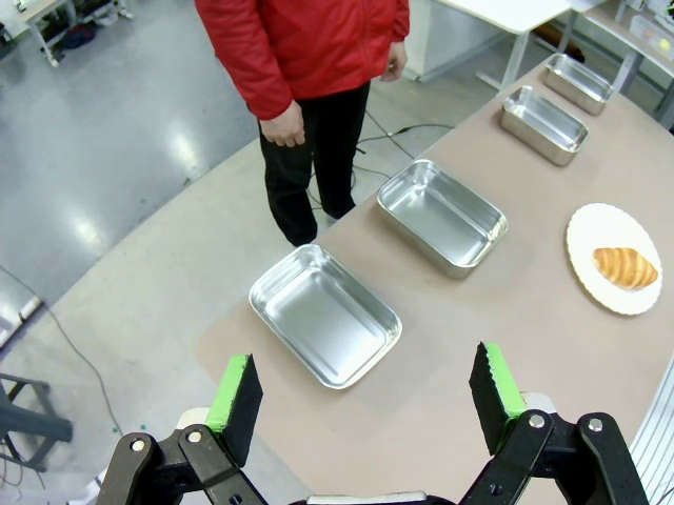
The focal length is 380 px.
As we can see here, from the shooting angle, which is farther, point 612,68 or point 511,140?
point 612,68

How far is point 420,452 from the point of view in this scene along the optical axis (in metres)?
0.437

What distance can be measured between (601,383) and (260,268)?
1333mm

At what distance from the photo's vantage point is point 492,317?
1.717 feet

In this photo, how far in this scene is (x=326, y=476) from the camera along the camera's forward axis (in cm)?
42.7

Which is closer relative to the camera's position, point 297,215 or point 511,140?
point 511,140

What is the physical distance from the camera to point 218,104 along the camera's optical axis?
210.3cm

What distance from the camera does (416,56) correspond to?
1.993m

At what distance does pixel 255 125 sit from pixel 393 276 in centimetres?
170.8

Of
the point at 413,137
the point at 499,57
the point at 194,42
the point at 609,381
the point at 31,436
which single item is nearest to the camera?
the point at 609,381

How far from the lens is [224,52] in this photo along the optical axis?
57.5cm

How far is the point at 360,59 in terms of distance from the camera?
2.486 feet

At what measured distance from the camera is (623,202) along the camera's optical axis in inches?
24.47

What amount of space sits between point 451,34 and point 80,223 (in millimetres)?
2378

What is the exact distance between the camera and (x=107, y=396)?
1305 mm

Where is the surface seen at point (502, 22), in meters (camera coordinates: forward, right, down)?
(0.974, 0.528, -0.751)

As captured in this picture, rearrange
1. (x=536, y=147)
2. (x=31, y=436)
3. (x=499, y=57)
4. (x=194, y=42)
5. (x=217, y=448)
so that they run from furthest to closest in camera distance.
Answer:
(x=194, y=42) > (x=499, y=57) > (x=31, y=436) > (x=536, y=147) > (x=217, y=448)

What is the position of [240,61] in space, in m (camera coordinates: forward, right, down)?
(0.583, -0.166, -0.338)

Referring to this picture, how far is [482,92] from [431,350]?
210.2 cm

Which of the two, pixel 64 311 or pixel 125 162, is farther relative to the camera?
pixel 125 162

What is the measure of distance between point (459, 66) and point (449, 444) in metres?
2.414

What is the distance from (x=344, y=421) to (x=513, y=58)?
147.5 centimetres

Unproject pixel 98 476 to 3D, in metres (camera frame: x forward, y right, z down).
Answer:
(1.133, -0.951, 0.869)
